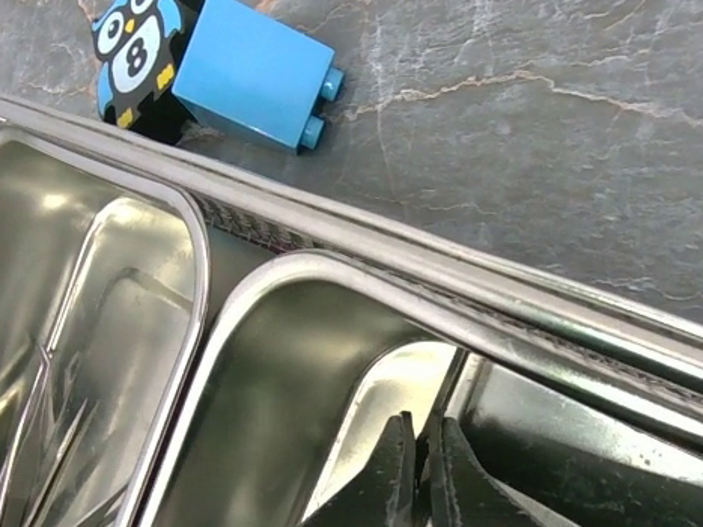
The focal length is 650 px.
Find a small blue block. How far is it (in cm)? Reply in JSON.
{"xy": [259, 73], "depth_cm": 18.9}
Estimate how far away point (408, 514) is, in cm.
9.1
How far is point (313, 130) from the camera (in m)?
0.20
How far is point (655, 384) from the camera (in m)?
0.09
